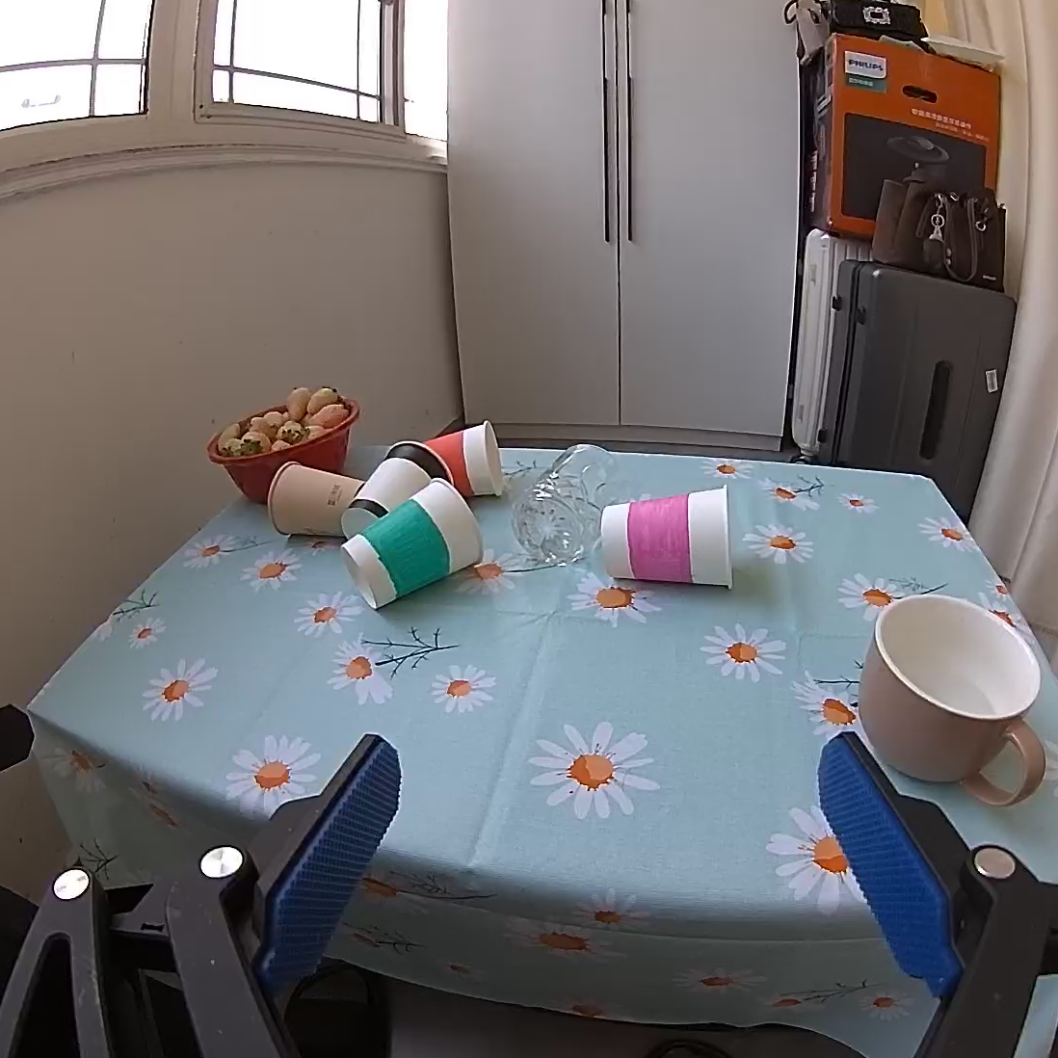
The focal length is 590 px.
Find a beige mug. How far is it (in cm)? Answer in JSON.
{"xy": [951, 679], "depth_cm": 31.0}
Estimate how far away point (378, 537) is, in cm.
40.1
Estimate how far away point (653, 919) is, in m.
0.25
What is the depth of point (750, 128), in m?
1.22
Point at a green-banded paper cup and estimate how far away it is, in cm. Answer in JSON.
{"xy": [427, 536], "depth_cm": 41.2}
